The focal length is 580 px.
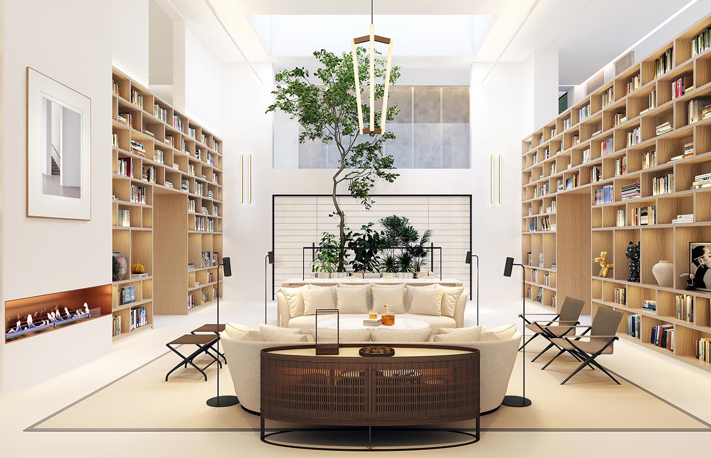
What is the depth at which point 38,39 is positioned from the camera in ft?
19.6

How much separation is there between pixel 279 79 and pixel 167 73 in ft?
13.0

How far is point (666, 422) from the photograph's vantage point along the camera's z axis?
463cm

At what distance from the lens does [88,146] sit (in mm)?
6987

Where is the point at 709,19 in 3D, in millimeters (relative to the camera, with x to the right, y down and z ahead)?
(3904, -2309, 6233)

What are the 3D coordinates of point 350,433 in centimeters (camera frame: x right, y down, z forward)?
(-3, 155, 448)

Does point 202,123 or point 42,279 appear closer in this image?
point 42,279

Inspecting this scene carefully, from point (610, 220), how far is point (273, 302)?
7.31m

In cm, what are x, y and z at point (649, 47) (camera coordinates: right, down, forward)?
(571, -352, 1102)

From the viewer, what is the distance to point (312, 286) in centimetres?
833

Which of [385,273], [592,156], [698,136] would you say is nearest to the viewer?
[698,136]

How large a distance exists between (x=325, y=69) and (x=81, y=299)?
276 inches

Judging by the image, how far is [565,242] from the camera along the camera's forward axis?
11152 mm

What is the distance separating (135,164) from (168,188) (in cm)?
134

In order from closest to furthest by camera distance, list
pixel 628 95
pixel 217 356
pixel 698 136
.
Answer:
pixel 217 356
pixel 698 136
pixel 628 95

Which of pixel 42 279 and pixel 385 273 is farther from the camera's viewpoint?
pixel 385 273

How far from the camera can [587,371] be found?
647 cm

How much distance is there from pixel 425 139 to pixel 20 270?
9.83 m

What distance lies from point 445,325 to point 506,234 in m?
6.28

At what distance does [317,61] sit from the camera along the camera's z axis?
1369 centimetres

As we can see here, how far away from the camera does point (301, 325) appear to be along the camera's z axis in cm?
742

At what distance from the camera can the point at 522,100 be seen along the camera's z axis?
44.2ft

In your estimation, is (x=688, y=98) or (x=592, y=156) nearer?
(x=688, y=98)
